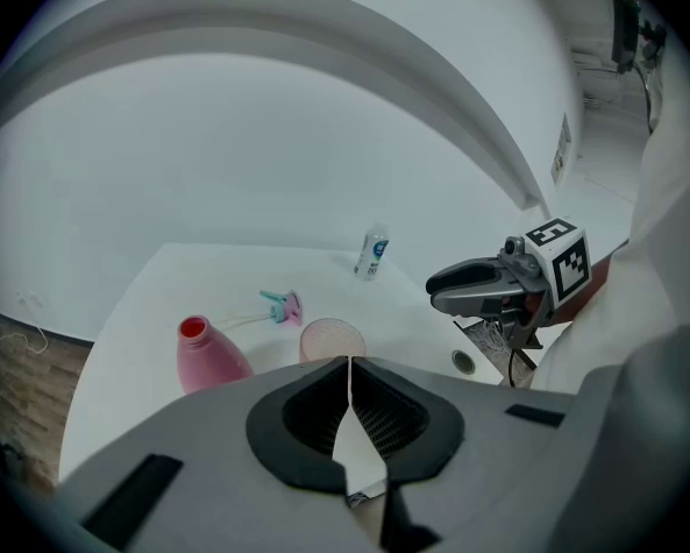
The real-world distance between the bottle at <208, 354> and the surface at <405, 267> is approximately 0.899 metres.
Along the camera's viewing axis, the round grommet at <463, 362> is 0.337 metres out.
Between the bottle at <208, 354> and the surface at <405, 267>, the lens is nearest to the bottle at <208, 354>.
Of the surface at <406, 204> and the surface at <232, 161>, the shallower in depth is the surface at <232, 161>.
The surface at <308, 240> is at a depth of 0.639 metres.
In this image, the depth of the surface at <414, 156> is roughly 0.581 metres.
